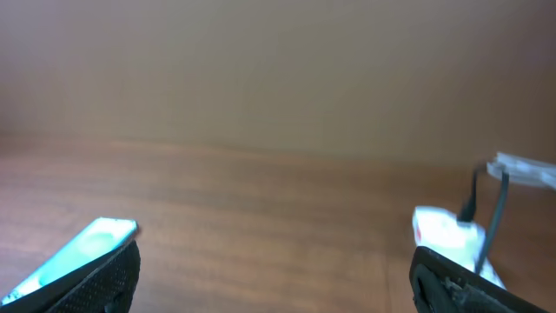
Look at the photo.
required lateral move for the phone at (109, 231) ... Left.
